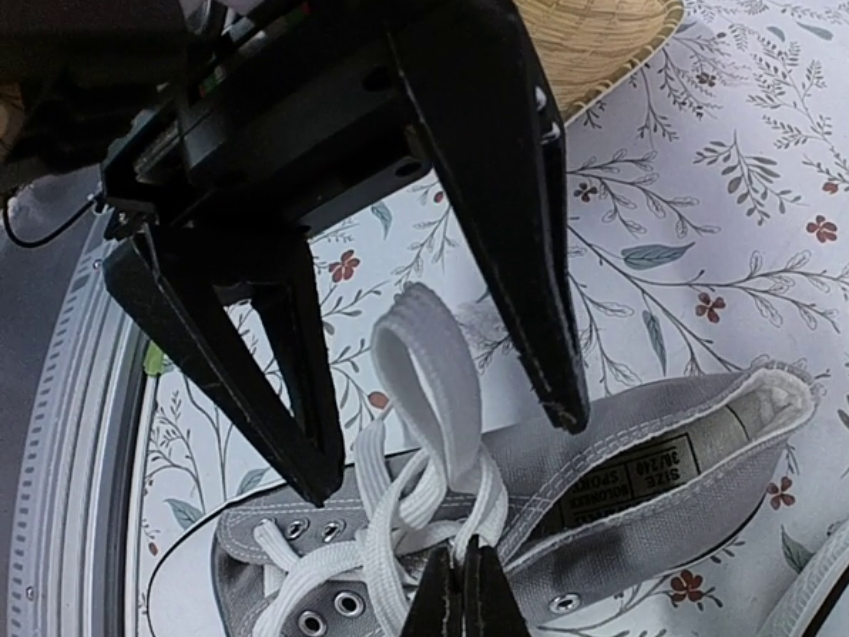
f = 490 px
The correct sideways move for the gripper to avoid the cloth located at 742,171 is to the left.
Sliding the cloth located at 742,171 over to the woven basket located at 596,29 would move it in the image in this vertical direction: up.
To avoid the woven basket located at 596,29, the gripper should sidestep left.
